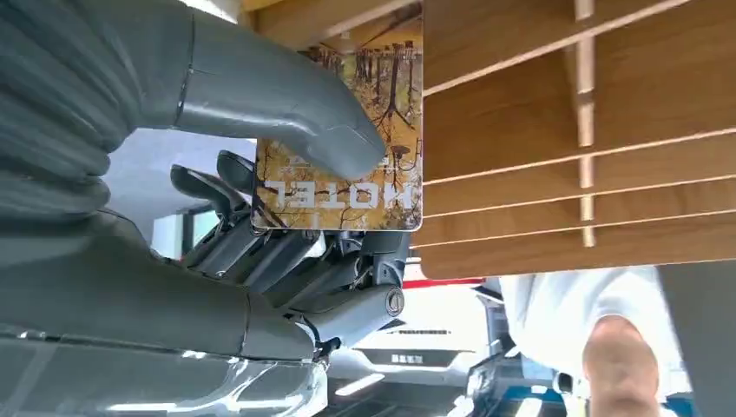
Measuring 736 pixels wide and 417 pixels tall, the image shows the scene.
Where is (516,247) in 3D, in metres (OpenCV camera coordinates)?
(0.091, 0.022, 0.230)

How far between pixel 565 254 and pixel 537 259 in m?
0.01

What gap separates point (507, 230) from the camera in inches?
8.23

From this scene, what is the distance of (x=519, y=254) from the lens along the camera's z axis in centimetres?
23.0

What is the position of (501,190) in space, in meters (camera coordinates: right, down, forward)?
(0.066, -0.010, 0.187)

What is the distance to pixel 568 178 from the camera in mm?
174

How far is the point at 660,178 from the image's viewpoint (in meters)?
0.16

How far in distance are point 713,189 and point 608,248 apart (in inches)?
2.13

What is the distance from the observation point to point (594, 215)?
0.634ft

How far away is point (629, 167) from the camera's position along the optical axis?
0.532 ft

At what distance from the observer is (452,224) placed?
0.22 m

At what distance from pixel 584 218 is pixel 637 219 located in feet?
0.08

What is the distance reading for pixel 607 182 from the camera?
0.17 metres

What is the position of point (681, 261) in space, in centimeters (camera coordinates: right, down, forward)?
(16.6, 2.7, 19.7)

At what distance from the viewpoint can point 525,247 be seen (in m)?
0.23
